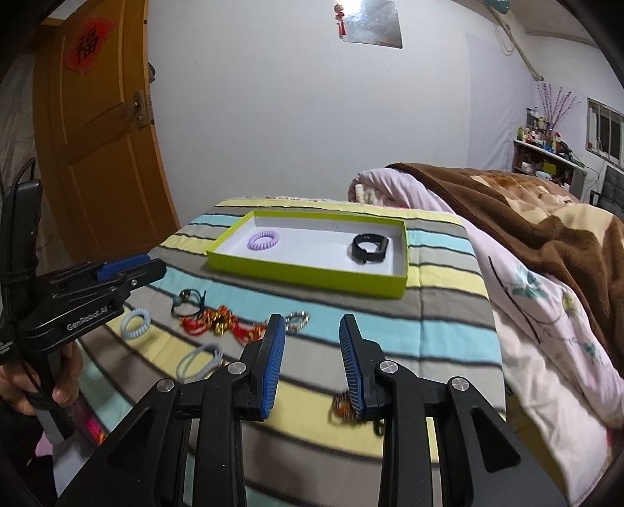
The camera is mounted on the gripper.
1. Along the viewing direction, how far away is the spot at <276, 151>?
Its depth is about 125.6 centimetres.
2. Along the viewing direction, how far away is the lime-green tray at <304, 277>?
Its depth is about 29.1 centimetres.
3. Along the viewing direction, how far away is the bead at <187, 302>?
Its depth is about 29.0 centimetres.
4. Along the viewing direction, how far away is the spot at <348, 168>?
Its depth is about 137.9 centimetres.
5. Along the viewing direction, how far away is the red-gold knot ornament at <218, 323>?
Its depth is about 24.7 centimetres.
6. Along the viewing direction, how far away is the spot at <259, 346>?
Its depth is about 9.3 centimetres.
